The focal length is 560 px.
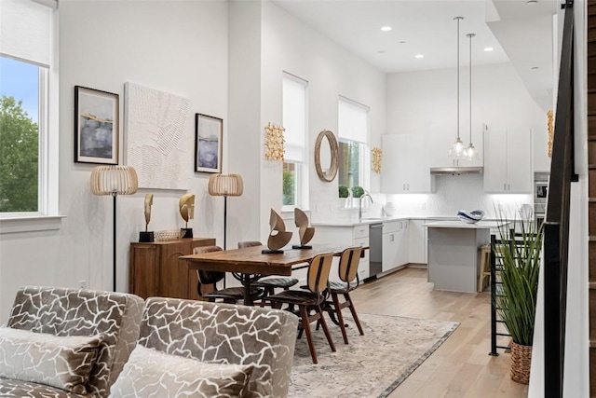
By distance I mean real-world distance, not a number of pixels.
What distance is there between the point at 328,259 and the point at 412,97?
6.59m

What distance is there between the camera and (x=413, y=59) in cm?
933

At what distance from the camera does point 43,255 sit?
4.33 m

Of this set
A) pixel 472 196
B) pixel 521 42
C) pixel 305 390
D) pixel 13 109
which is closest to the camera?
pixel 305 390

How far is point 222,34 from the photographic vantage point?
6.55m

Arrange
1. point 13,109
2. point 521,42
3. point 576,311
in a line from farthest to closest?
1. point 521,42
2. point 13,109
3. point 576,311

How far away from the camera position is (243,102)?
6535 millimetres

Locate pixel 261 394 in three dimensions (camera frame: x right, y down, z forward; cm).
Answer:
(-13, 69, 196)

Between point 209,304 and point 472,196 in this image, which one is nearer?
point 209,304

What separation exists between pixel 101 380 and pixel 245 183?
428 centimetres

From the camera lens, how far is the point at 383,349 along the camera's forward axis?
4527mm

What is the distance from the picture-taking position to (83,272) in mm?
4707

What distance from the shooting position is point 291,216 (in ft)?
23.2

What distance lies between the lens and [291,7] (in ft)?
22.6

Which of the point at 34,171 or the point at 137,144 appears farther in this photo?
the point at 137,144

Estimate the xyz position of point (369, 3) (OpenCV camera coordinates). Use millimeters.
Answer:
(855, -2347, 6688)

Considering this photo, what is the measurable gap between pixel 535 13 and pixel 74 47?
3.72 metres

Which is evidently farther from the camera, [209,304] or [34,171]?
[34,171]

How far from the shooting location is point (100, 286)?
4871mm

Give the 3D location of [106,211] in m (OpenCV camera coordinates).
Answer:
(-1.69, 0.11, 4.93)

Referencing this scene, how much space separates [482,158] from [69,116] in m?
6.82

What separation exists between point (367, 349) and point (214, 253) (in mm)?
1478

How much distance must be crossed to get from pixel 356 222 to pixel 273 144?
6.59 feet
